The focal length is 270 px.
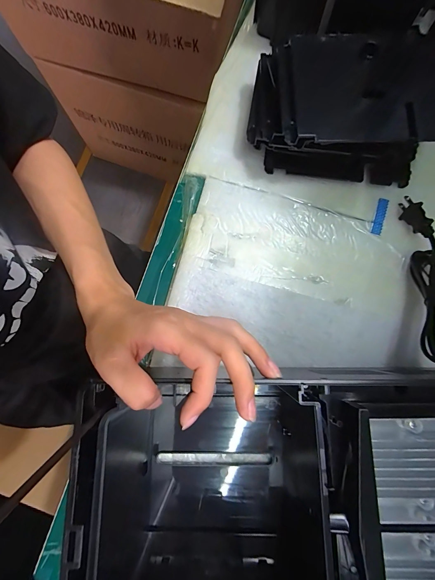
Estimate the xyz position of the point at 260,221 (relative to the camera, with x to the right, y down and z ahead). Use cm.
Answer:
(5.5, -8.8, 35.1)

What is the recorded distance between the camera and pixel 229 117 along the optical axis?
14.82 inches

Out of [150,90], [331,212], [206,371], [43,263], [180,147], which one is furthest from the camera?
[180,147]

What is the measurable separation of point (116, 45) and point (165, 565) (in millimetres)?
943

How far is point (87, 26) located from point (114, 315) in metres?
0.771

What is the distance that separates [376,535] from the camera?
0.600ft

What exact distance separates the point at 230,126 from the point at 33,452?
80.0cm

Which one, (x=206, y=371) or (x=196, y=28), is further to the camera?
(x=196, y=28)

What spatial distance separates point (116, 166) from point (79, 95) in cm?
31.1

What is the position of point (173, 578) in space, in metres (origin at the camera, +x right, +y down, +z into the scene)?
(-0.042, 0.275, 0.261)

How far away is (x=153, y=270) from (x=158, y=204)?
0.920 m

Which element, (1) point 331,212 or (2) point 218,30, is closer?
(1) point 331,212

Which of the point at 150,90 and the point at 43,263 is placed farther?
the point at 150,90

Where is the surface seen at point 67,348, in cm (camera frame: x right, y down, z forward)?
(-18.4, 7.2, 33.6)

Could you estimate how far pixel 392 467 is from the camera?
0.191m

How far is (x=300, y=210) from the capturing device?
13.81 inches

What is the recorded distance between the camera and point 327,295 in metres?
0.331

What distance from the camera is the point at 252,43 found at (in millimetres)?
402

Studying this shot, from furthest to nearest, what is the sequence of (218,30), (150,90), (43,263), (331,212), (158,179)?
(158,179), (150,90), (218,30), (331,212), (43,263)

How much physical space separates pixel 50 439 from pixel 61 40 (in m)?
0.980

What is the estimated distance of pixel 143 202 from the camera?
3.929 ft

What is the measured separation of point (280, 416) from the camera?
0.994 ft

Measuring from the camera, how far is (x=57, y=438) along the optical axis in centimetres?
67.5
